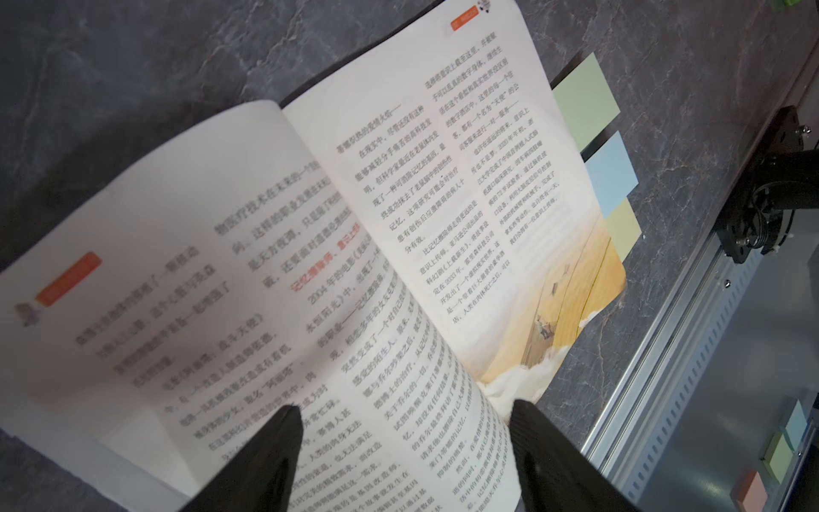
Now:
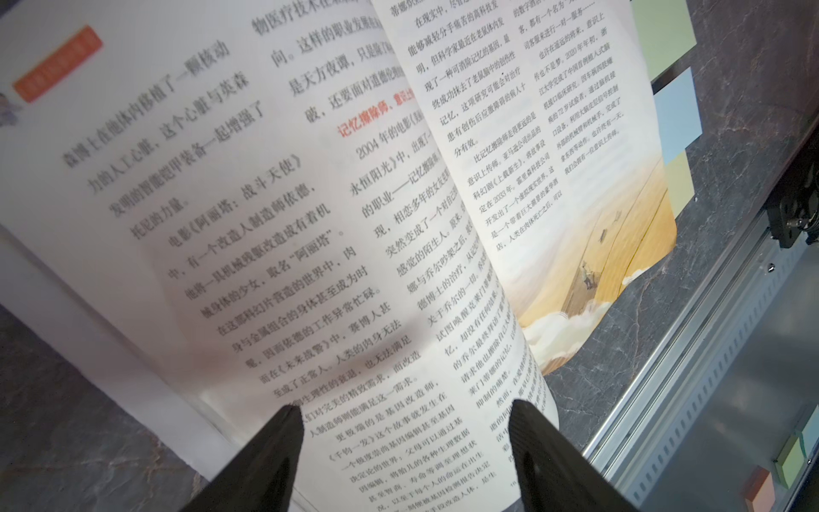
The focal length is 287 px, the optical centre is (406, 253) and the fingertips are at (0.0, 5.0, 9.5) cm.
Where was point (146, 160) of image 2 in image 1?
[141, 333]
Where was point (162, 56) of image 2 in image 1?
[147, 262]
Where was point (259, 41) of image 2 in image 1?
[221, 239]
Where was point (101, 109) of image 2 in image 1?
[103, 303]
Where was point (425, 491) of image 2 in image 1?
out of view
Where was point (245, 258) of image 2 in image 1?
[226, 392]
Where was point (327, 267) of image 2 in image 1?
[293, 390]
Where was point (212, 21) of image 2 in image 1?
[183, 233]
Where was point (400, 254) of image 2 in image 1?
[354, 369]
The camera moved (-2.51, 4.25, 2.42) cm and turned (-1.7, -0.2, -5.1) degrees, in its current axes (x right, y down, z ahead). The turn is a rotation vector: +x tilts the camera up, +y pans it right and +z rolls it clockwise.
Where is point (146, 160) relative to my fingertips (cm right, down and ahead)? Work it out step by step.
In image 1: (141, 333)
Lens distortion: small, but non-square pixels can throw off triangulation
Depth ≈ 8.7 cm
Right of the camera ≈ -7.9 cm
Down from the camera ≈ -2.6 cm
From the fingertips = (right, down, depth) − fingertips = (-7.9, -2.6, 8.7) − (0.0, 5.0, 9.5) = (-7.9, -7.6, -0.8) cm
Between the fingers? no
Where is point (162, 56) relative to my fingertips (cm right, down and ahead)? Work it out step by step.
In image 1: (147, 262)
Lens distortion: small
Corrected for the turn = (147, 262) rotated by (1.7, 0.2, 5.1) degrees = (149, 231)
Parallax in y = 231 − 56 = 175 px
Pixels from centre = 231 − 253 = -22 px
Depth = (focal length × move down − pixels from centre × move ahead) ÷ parallax = (287 × 4.25 − (-22) × 2.42) ÷ 175 = (1219.75 − (-53.24)) ÷ 175 = 1272.99 ÷ 175 = 7.3 cm
Right of the camera ≈ -6.2 cm
Down from the camera ≈ -4.7 cm
From the fingertips = (right, down, depth) − fingertips = (-6.2, -4.7, 7.3) − (0.0, 5.0, 9.5) = (-6.2, -9.7, -2.2) cm
Between the fingers? no
